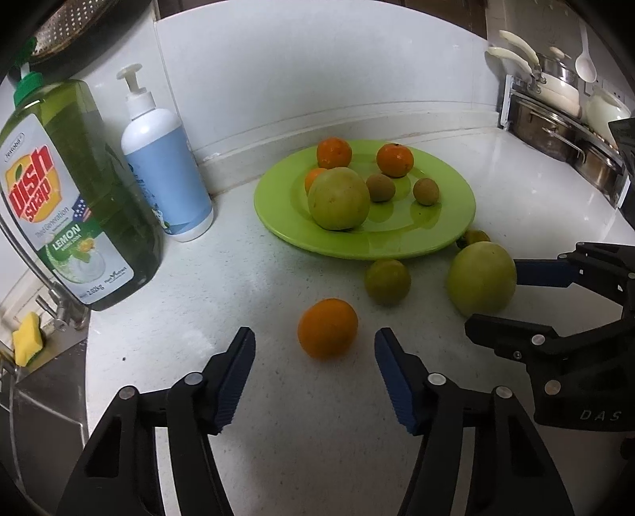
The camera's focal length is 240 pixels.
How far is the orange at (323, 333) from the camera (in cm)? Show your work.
True size ≈ 3.5 cm
Opposite edges: (304, 351), (352, 307)
Size in the image = sqrt((352 - 304)^2 + (351 - 307)^2) = 65 px
Depth = focal length * true size / size in the image = 240 * 3.5 / 65 = 12.9 cm
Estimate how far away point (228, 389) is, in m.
0.074
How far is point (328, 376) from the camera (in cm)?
12.8
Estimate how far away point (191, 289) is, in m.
0.184
